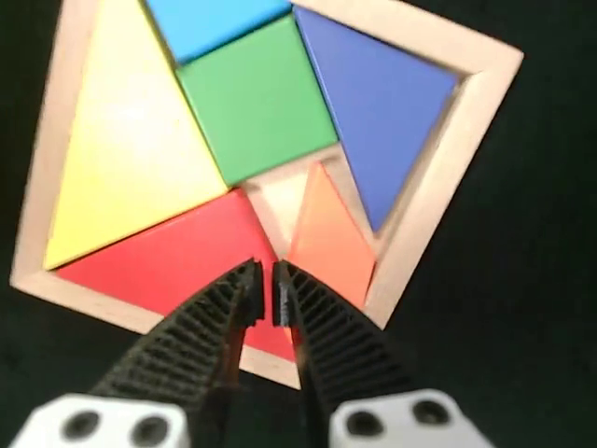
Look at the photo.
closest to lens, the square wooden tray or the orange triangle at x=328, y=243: square wooden tray
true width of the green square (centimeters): 3.6
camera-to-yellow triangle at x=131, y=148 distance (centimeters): 12.6
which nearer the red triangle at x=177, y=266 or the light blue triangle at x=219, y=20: light blue triangle
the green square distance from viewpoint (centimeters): 12.2
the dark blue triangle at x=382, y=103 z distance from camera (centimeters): 11.9
